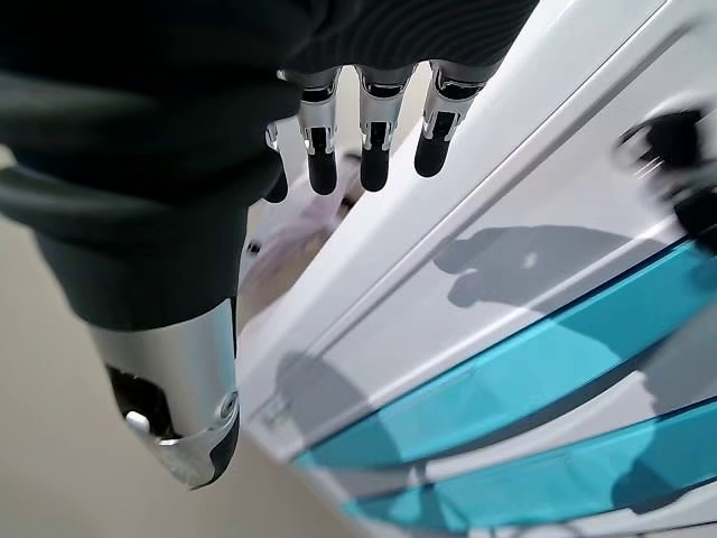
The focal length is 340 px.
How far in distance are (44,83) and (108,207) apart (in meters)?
0.015

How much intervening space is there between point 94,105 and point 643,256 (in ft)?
0.675

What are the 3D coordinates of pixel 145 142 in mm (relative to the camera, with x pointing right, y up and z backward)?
(-27, 16, -44)

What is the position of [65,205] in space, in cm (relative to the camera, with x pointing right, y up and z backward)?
(-3.9, 0.9, -4.7)

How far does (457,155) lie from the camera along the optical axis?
18.8cm

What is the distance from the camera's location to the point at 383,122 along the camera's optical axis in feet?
0.358

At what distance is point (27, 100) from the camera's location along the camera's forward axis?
3.9 centimetres

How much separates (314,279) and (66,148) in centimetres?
24.1

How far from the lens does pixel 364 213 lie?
0.784 ft

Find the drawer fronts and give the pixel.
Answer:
[538, 370]

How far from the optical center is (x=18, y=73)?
0.038 m

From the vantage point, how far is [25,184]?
0.151 feet

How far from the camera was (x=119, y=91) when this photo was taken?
40 millimetres

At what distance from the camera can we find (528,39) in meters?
0.157
